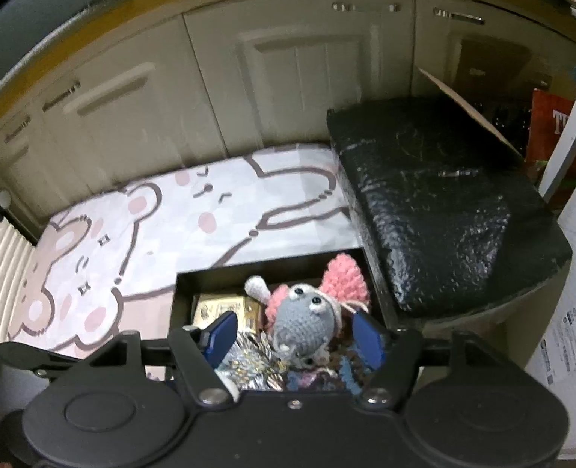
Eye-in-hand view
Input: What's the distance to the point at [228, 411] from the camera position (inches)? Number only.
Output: 2.0
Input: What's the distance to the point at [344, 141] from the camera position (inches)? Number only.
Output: 14.6
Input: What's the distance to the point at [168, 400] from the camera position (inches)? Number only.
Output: 2.0
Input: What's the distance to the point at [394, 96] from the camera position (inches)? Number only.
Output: 16.8
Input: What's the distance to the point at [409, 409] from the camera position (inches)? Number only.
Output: 1.8
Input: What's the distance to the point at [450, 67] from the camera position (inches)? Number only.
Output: 14.5
